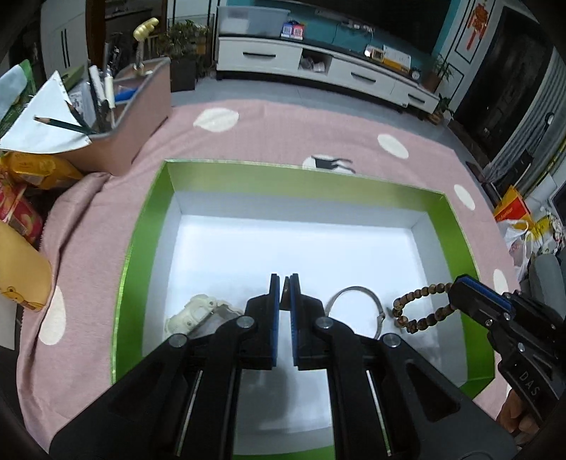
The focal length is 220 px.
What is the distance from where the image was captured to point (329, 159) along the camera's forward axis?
29.3 cm

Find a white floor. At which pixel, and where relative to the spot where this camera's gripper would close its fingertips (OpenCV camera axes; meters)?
(247,253), offset (-0.031, -0.008, 0.061)

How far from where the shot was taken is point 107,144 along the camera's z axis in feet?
0.55

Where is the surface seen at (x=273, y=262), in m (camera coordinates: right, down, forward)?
(-0.008, 0.034, 0.192)

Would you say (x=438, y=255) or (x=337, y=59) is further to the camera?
(x=337, y=59)

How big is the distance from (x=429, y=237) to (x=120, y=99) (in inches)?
17.38

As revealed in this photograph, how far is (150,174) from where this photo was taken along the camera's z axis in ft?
0.73

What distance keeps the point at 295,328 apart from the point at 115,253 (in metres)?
0.19

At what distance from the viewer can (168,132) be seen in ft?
0.88

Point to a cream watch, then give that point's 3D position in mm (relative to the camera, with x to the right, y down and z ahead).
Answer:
(192, 312), at (-56, 55, 119)

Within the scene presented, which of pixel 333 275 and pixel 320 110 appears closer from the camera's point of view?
pixel 333 275

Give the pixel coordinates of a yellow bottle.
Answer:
(17, 268)

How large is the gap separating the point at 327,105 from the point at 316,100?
95mm

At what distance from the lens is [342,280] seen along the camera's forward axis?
7.63 inches

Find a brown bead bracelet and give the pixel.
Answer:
[419, 310]

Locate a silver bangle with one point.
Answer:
(368, 301)

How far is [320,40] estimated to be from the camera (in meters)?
1.33

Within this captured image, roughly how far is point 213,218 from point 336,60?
1674mm

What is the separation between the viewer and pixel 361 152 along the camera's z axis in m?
0.32

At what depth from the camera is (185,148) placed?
254 millimetres

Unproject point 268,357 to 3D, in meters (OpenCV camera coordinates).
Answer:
(-0.005, 0.045, 0.064)
